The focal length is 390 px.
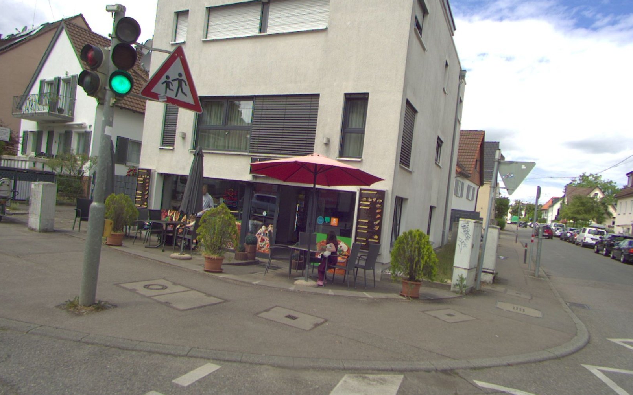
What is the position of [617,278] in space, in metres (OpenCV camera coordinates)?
(11.49, 2.95, 14.45)

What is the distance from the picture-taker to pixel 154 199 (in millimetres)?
13095

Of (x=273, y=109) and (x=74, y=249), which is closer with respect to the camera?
(x=74, y=249)

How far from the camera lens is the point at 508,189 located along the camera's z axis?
27.8ft

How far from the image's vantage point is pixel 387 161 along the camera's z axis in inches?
376

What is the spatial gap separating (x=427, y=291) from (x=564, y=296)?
4.45 m

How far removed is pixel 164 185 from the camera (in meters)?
13.3

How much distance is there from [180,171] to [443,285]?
8.68 meters

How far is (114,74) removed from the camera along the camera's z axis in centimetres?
438

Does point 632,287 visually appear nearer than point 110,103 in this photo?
No

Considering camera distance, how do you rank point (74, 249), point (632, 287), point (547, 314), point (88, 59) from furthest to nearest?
point (632, 287), point (74, 249), point (547, 314), point (88, 59)

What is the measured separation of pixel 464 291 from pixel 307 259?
3.39 m

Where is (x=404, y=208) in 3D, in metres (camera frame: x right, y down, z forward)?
(2.54, 0.31, 11.12)

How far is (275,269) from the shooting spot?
10.1 m

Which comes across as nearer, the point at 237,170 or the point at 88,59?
the point at 88,59

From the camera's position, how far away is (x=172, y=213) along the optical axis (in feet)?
43.0

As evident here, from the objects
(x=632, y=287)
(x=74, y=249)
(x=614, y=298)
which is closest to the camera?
(x=74, y=249)

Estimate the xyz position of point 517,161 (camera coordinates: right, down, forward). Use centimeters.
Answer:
(443, -76, 846)

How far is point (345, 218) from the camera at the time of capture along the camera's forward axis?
59.0 ft

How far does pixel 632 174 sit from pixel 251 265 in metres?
49.2

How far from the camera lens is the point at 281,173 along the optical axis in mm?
8702

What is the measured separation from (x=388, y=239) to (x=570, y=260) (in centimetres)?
1573

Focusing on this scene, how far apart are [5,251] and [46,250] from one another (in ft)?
2.10
